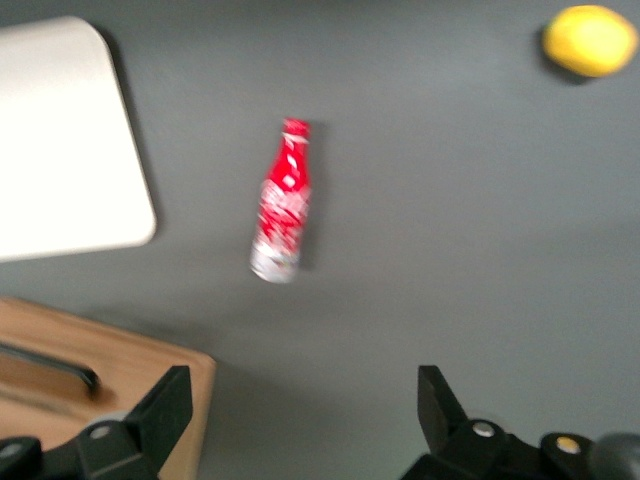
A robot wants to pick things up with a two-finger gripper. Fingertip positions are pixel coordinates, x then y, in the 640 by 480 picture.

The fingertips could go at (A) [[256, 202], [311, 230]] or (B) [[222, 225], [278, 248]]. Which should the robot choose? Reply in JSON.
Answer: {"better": "A", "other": "finger_hits_object"}

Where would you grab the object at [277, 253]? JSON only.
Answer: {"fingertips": [[258, 196], [315, 208]]}

